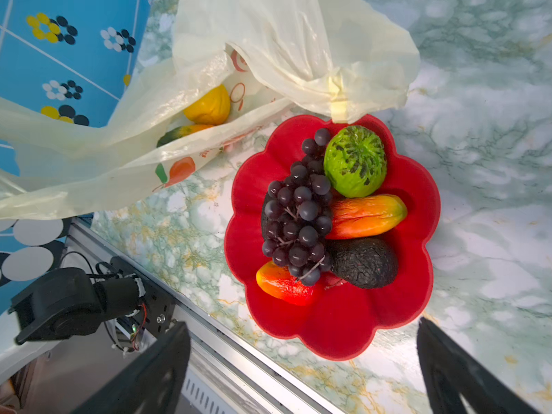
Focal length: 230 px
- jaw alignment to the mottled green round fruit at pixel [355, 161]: 5.3 cm to the right, 2.1 cm up
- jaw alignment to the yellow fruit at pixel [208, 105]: 14.2 cm to the left, 5.0 cm up
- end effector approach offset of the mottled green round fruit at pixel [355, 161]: 14.8 cm
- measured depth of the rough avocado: 22.4 cm
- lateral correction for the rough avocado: 6.4 cm to the right
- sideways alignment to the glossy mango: 6.9 cm to the right
